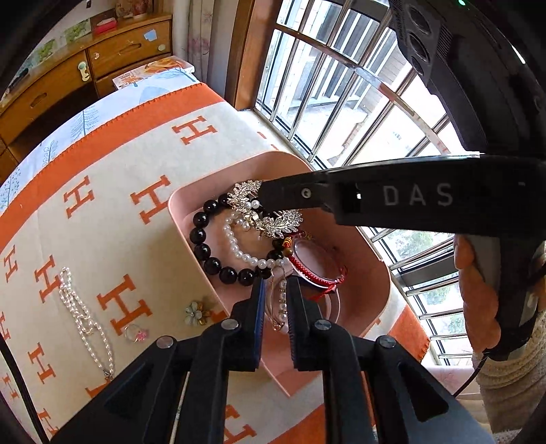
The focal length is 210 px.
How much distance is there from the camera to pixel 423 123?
31.8 centimetres

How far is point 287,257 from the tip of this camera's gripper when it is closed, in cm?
4.2

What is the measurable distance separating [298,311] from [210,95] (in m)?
0.328

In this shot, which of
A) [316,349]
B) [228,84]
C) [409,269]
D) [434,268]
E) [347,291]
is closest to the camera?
[316,349]

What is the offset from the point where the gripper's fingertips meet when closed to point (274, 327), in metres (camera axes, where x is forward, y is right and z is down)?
(0.027, 0.003, 0.042)

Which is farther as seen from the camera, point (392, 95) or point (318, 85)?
point (318, 85)

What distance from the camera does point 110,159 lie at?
0.196 meters

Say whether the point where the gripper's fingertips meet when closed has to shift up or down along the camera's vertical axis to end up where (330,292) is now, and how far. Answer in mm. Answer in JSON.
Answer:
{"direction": "down", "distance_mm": 20}

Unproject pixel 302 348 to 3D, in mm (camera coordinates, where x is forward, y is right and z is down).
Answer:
(69, 12, 43)

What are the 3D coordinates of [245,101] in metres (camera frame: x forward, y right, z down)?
(0.745, -0.110, -0.538)

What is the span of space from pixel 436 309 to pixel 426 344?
1.718 ft

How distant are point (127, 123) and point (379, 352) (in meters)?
0.358

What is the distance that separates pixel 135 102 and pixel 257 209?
0.290m

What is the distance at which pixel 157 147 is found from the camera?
216mm

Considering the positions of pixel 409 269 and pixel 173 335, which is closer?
pixel 173 335

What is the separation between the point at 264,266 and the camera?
0.170 m

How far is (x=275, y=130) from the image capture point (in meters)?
0.762

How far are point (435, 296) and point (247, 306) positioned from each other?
2.439 ft

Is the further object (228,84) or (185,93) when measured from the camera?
(228,84)

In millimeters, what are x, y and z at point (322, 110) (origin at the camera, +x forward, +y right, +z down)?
(594, 168, -397)

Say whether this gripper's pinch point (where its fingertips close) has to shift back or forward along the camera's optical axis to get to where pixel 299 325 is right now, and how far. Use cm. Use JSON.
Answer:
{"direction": "back", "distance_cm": 5.0}

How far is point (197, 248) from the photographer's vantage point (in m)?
0.172

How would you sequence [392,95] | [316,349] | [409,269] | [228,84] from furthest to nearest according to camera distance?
[228,84] > [409,269] > [392,95] > [316,349]

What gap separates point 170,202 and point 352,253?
0.168 metres

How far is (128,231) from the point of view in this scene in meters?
0.174

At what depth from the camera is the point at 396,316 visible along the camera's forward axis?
0.200m

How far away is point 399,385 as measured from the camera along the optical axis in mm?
42
